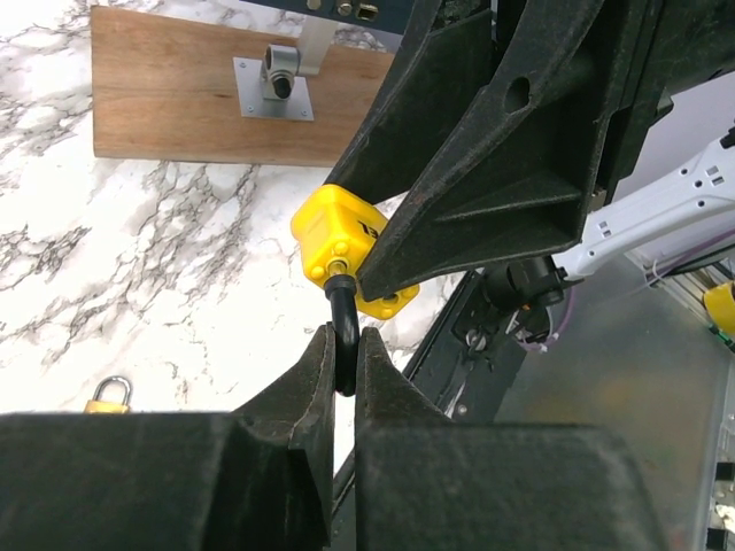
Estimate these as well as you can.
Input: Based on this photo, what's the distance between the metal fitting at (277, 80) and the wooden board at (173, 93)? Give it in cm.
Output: 13.1 cm or so.
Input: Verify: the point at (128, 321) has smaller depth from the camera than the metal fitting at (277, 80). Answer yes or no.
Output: Yes.
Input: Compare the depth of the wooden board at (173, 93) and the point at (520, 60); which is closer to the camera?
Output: The point at (520, 60) sits closer.
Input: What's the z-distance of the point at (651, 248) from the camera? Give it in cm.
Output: Roughly 79.5 cm from the viewpoint.
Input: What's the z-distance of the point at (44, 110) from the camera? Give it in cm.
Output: Somewhere near 50.8 cm.
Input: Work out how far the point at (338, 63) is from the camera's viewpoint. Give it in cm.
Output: The depth is 69.3 cm.
